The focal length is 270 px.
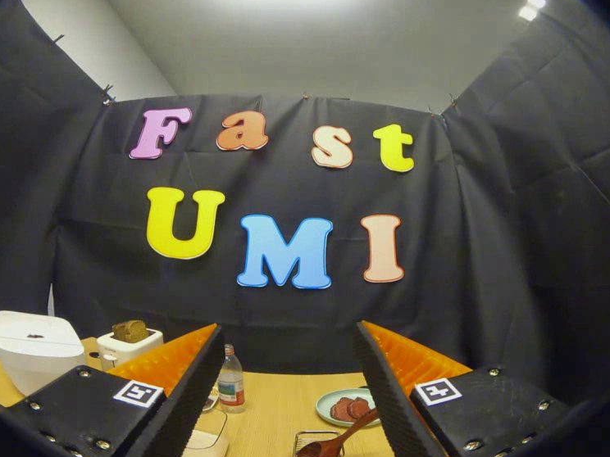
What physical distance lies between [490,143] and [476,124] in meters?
0.179

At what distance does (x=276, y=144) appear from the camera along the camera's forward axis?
3.644ft

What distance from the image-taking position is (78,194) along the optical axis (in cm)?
88.2

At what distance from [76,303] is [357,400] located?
117.7 cm

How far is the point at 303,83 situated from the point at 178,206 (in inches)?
83.66

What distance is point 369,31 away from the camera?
1.547m

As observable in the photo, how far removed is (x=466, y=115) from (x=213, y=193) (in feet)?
4.251

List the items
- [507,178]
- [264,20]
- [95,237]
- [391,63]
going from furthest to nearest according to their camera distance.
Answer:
[391,63]
[264,20]
[95,237]
[507,178]

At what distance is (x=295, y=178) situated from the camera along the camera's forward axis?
106.7cm

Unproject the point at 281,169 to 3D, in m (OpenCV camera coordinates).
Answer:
(-0.096, -0.277, 1.074)

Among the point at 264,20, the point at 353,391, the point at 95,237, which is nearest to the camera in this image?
the point at 353,391

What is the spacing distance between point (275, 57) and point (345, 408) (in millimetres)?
2787

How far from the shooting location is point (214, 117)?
110.4cm

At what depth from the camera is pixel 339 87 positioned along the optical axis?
2297mm

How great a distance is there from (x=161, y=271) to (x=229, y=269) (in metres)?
0.285

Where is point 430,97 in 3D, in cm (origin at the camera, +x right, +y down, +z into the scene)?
(130.8, -148.2, 214.3)

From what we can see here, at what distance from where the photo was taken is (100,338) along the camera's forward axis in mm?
464

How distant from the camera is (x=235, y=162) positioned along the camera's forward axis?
105.3cm

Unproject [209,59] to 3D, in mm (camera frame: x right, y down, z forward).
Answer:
(-943, -1941, 2021)

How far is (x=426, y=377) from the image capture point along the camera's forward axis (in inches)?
3.38

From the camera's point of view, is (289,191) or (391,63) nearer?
(289,191)

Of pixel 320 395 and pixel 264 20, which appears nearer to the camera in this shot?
pixel 320 395

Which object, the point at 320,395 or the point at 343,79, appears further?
the point at 343,79
